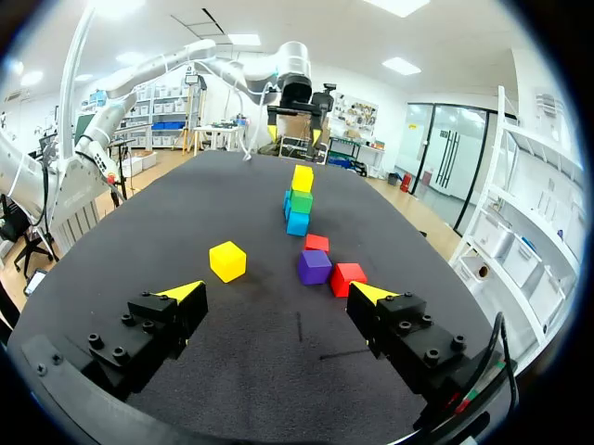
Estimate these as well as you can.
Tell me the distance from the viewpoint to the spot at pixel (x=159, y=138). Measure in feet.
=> 12.9 feet.
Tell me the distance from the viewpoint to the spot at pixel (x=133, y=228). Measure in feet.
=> 0.8 feet.
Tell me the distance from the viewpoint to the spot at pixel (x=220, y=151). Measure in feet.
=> 2.6 feet.
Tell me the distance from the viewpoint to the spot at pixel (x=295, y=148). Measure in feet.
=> 12.6 feet.
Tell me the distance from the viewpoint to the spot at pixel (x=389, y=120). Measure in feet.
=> 13.6 feet.
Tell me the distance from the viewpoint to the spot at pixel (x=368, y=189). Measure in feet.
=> 2.1 feet.
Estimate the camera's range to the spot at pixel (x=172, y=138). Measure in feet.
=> 13.1 feet.
